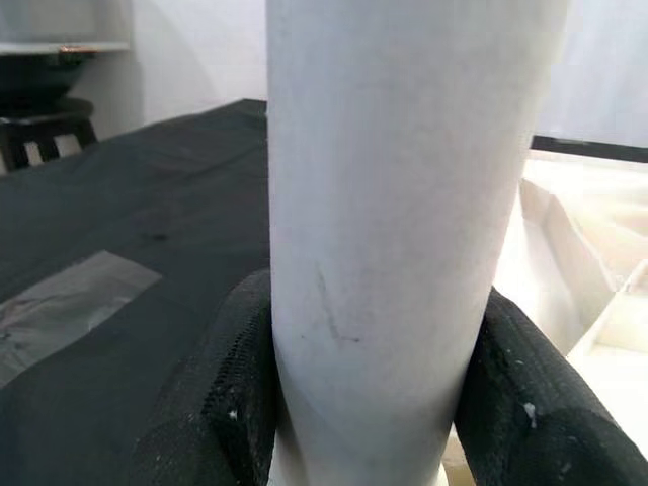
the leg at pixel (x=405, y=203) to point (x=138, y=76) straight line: 97.4 cm
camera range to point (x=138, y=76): 86.8 cm
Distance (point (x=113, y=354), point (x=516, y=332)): 19.2 cm
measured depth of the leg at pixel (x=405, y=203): 5.2 cm
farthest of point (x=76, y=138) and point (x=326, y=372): point (x=76, y=138)
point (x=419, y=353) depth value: 6.0 cm
